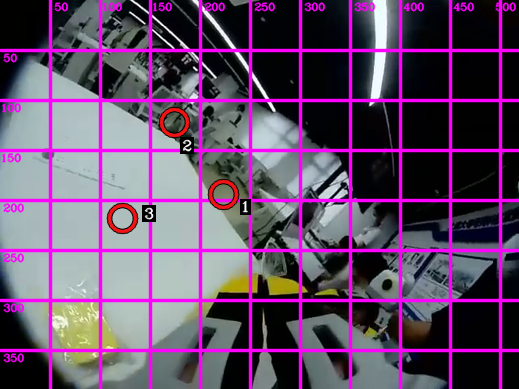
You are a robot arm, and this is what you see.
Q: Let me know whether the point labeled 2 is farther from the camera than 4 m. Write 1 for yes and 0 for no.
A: 0
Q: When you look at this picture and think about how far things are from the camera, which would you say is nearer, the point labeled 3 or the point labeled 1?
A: point labeled 3
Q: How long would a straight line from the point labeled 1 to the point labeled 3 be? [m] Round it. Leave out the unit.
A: 3.1
